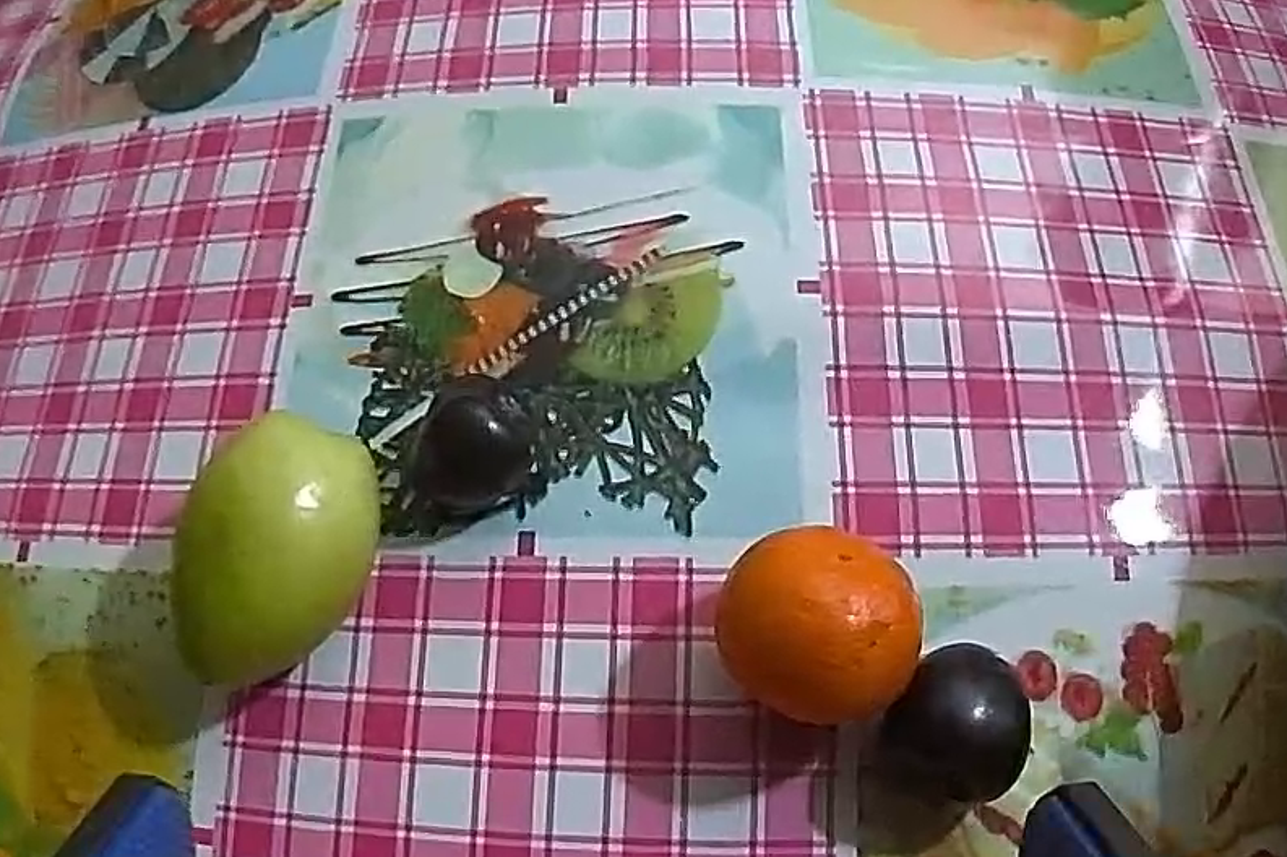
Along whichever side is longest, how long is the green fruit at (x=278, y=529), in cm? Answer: About 5.2 cm.
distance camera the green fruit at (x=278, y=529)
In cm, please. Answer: About 17.2 cm.
